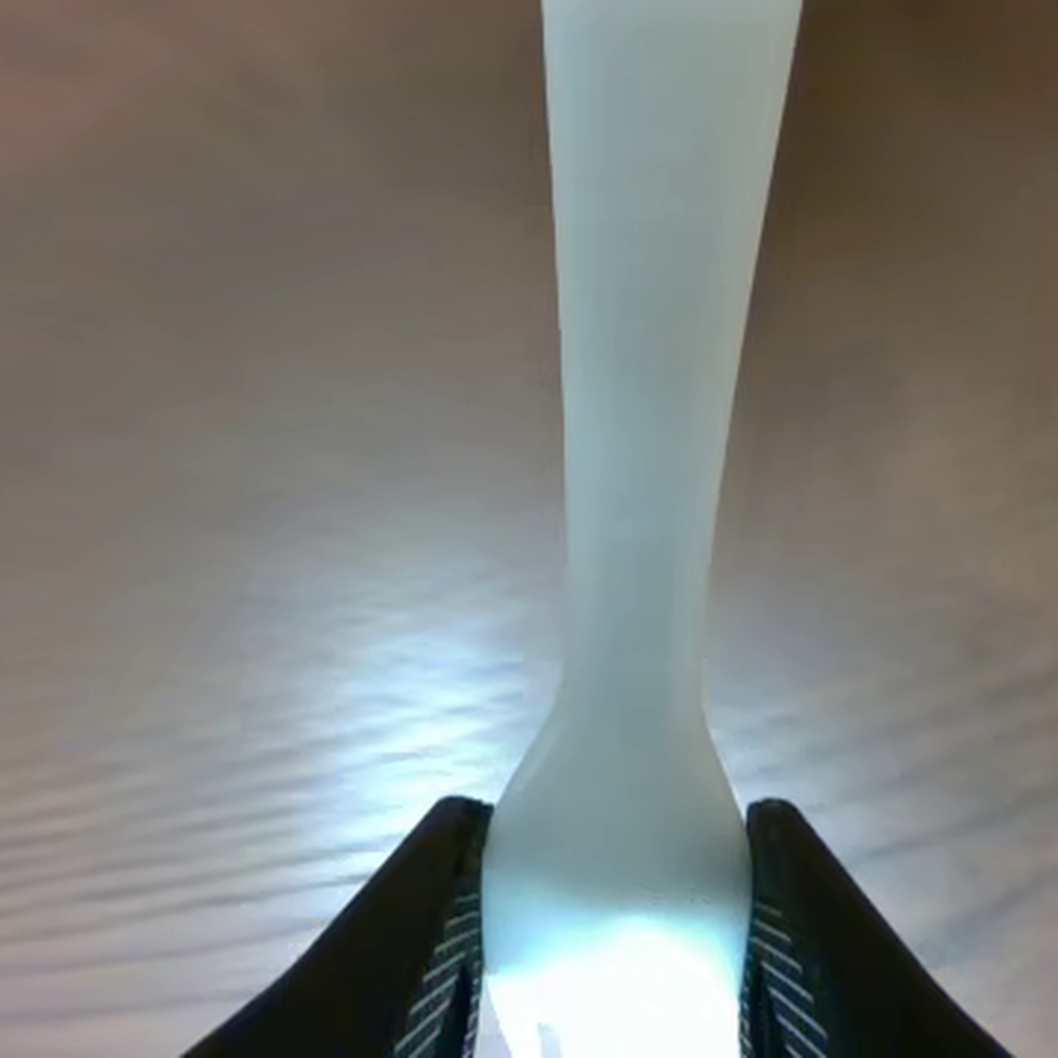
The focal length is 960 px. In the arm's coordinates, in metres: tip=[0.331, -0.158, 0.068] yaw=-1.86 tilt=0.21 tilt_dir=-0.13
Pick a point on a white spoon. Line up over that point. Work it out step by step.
White spoon: pixel (612, 883)
Where the gripper would land: (606, 875)
Gap right in the picture ≈ 0.000 m
Gap up in the picture ≈ 0.000 m
Picture right, in the arm's axes = (cos(yaw), sin(yaw)) = (cos(-1.86), sin(-1.86)) = (-0.285, -0.958)
Picture up, in the arm's axes = (-sin(yaw), cos(yaw)) = (0.958, -0.285)
Move = gap right × picture right + gap up × picture up = 0.000 × (-0.285, -0.958) + 0.000 × (0.958, -0.285) = (0.000, 0.000) m
Target = tip + move = (0.331, -0.158) + (0.000, 0.000) = (0.331, -0.158) m
Length of the move = √(0.000² + 0.000²) = 0.000 m
Already lined up (within 0.02 m)? 0.000 < 0.02, so yes
